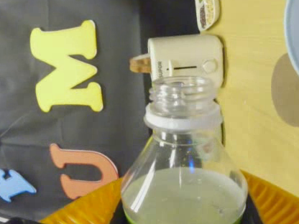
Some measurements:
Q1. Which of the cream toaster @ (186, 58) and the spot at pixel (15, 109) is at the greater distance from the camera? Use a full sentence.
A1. Ranking the cream toaster @ (186, 58) and the spot at pixel (15, 109) by depth, the farther comes out as the spot at pixel (15, 109).

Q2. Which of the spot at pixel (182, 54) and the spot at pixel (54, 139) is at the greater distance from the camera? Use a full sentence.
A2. Ranking the spot at pixel (182, 54) and the spot at pixel (54, 139) by depth, the farther comes out as the spot at pixel (54, 139).

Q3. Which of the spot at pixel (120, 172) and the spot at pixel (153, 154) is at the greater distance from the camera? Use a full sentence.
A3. Ranking the spot at pixel (120, 172) and the spot at pixel (153, 154) by depth, the farther comes out as the spot at pixel (120, 172).

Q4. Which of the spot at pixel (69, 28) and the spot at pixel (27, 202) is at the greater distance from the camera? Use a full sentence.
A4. Ranking the spot at pixel (69, 28) and the spot at pixel (27, 202) by depth, the farther comes out as the spot at pixel (27, 202).

